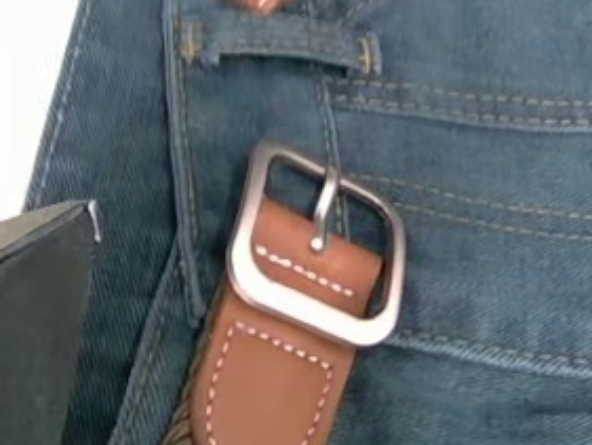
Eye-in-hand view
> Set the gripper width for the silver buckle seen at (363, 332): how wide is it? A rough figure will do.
Maybe 4 cm.
